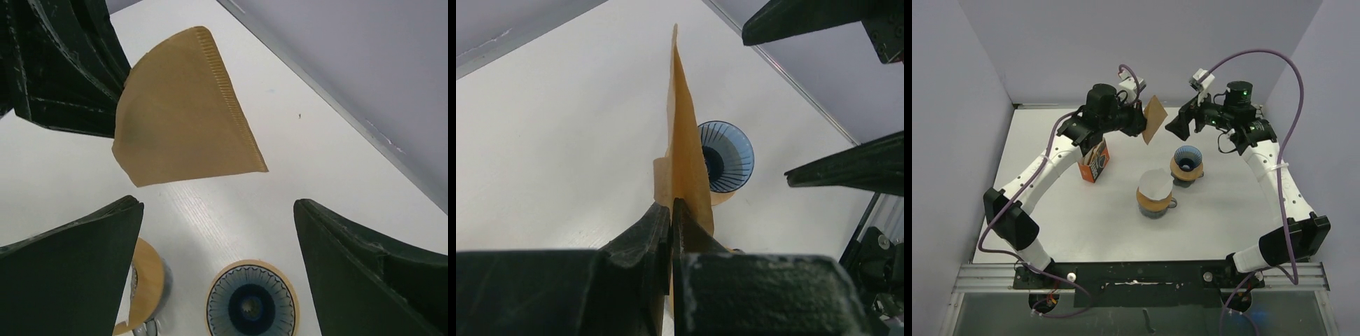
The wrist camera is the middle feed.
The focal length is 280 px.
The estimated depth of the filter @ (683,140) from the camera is 133 millimeters.
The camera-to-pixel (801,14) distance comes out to 151 millimeters.
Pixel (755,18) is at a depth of 151 millimeters.
